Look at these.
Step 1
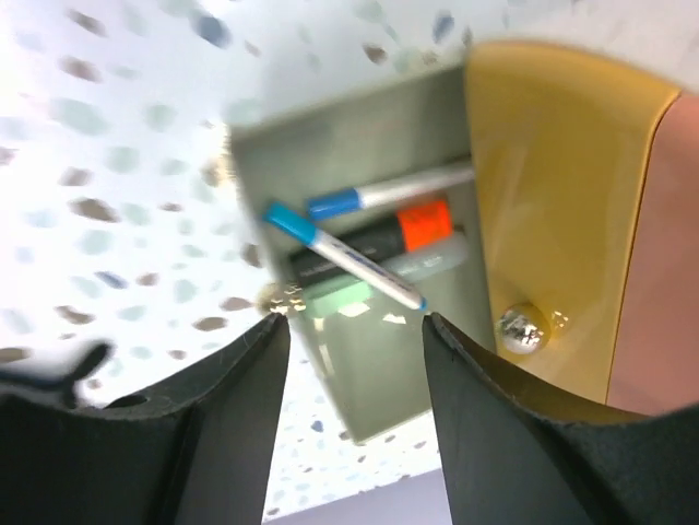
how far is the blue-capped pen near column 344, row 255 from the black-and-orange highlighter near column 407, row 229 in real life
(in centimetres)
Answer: Close to 4.5 centimetres.
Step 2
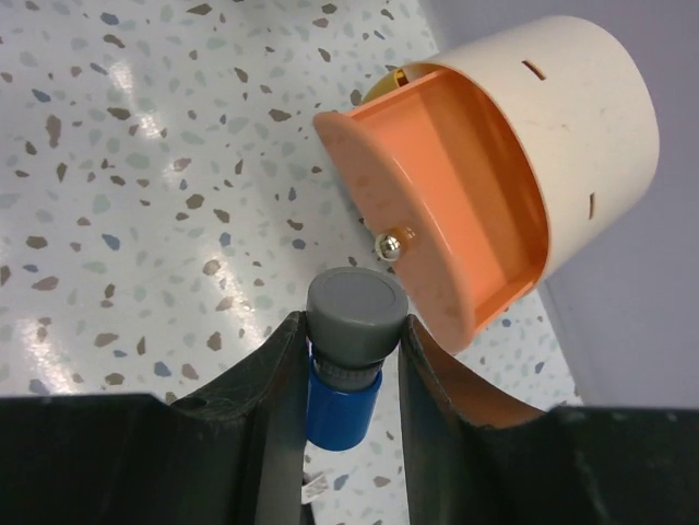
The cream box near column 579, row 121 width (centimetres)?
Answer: 18.9 centimetres
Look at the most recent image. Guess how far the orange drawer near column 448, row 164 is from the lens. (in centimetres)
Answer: 36.2 centimetres.
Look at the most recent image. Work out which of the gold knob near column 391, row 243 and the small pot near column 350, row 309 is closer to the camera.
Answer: The small pot is nearer.
